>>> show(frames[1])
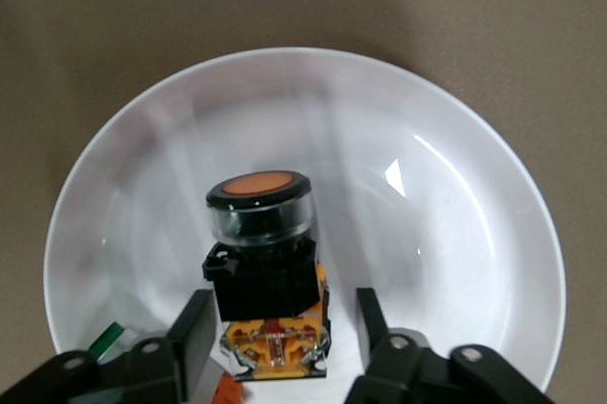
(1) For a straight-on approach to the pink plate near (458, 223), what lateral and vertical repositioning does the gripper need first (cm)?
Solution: right 6.5 cm, then up 4.0 cm
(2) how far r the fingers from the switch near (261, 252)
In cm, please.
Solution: ~5.3 cm
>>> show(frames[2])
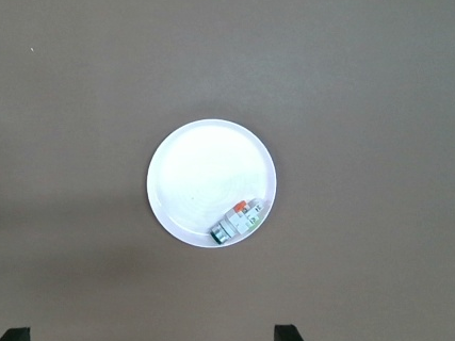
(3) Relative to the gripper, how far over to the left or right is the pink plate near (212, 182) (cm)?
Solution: right 6.2 cm
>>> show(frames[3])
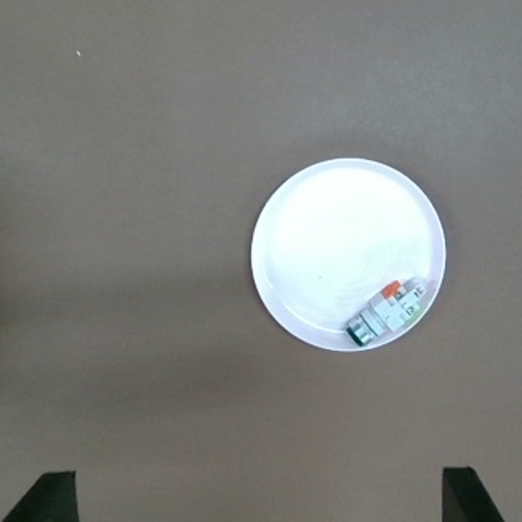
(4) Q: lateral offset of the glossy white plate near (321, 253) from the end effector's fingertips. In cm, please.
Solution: right 3.4 cm
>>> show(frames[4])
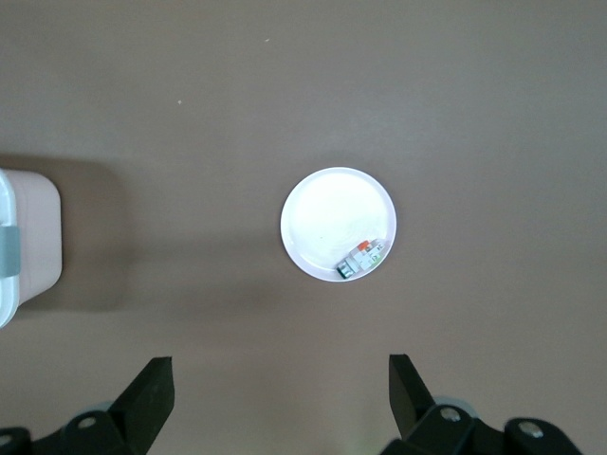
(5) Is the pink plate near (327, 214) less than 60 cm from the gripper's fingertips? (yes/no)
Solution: yes
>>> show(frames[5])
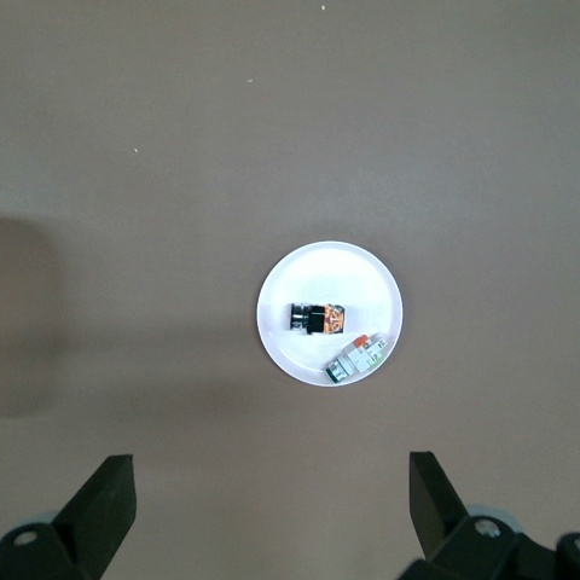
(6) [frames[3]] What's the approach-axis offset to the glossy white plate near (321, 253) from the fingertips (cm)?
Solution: ~44.1 cm
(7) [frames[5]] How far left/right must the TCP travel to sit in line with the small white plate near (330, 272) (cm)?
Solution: right 5.1 cm
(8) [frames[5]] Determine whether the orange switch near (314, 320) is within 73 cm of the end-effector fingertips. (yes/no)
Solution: yes
